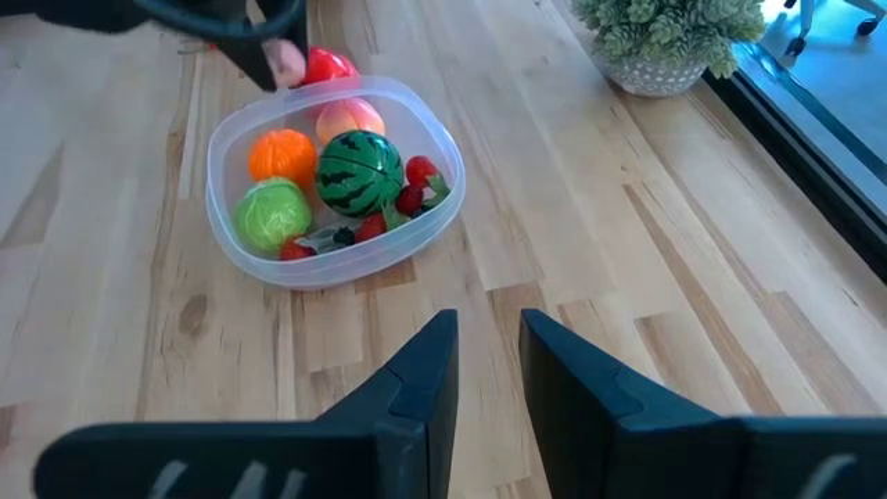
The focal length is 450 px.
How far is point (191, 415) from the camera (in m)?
0.266
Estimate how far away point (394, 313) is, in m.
0.304
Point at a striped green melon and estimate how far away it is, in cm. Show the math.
Location: (362, 165)
Edge pixels: (359, 130), (359, 216)
Apparent size = 216 − 130 = 86 px
Physical size ≈ 5.7 cm
Depth = focal length × physical size ÷ apparent size = 450 × 5.7 ÷ 86 = 29.8 cm
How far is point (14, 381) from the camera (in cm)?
27.7
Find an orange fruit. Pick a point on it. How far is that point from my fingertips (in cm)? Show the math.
Where the fingertips would meet: at (496, 329), depth ≈ 10.9 cm
Orange fruit: at (282, 153), depth ≈ 32.2 cm
Forward = object depth − fingertip depth = 32.2 − 10.9 = 21.3 cm
Right of the fingertips ≈ -13.3 cm
Down from the fingertips ≈ -9.0 cm
Total distance = √(forward² + right² + down²) = √(21.3² + (-13.3)² + (-9.0)²) = 26.7 cm
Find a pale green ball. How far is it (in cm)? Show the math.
Location: (272, 208)
Edge pixels: (240, 236), (303, 193)
Apparent size = √((303 − 240)² + (236 − 193)²) = 76 px
Physical size ≈ 5.0 cm
Depth = focal length × physical size ÷ apparent size = 450 × 5.0 ÷ 76 = 29.6 cm
